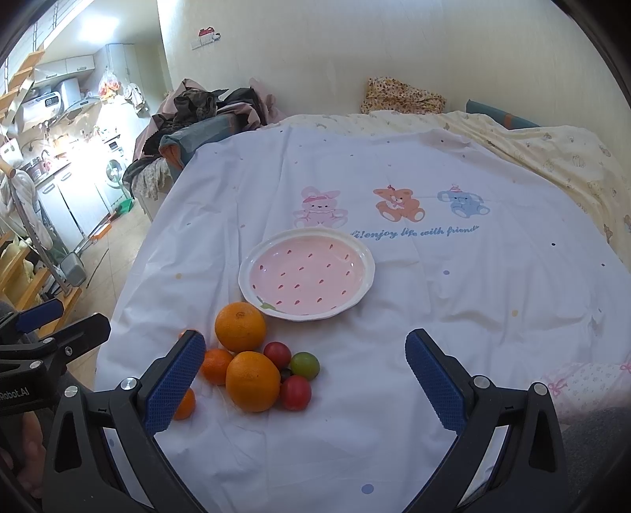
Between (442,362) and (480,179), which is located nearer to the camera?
(442,362)

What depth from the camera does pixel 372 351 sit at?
0.844 feet

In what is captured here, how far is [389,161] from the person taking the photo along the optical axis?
63.3cm

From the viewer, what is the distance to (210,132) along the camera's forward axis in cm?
67.4

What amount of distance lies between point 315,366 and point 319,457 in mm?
101

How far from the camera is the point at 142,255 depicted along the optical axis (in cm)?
43.0

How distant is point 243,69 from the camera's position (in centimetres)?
121.9

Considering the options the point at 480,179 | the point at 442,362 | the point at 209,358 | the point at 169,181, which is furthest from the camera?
the point at 169,181

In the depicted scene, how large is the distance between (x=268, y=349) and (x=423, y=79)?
6.275ft

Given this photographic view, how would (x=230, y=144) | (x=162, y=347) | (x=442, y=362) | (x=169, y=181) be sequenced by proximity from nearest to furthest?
(x=442, y=362)
(x=162, y=347)
(x=230, y=144)
(x=169, y=181)

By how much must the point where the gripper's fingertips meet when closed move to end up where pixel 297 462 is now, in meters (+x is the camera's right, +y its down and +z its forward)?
(-0.008, 0.142, 0.034)

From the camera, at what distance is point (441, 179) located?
0.537m

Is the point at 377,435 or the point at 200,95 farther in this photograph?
the point at 200,95

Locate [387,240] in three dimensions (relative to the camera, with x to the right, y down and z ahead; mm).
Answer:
(140, -39, 400)

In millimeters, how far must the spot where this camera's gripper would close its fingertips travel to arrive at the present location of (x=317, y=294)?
217

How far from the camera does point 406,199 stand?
48.6 centimetres

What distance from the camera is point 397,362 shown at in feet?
0.775

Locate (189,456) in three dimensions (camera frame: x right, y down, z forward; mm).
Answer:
(-113, 189, 159)

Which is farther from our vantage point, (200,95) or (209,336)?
(200,95)

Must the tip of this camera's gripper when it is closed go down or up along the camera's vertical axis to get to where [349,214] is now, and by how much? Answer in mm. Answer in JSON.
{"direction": "up", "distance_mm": 131}

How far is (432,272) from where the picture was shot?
1.090ft

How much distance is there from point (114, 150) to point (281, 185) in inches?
108.26

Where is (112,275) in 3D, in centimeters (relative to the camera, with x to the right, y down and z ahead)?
(-129.2, 8.7, 124.5)

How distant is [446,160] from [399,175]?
23.1cm

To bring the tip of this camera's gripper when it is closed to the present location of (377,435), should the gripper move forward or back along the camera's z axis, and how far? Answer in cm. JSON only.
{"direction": "forward", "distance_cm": 4.5}

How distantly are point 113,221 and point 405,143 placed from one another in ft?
8.719

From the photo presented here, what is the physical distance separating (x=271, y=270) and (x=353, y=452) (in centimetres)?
29.0
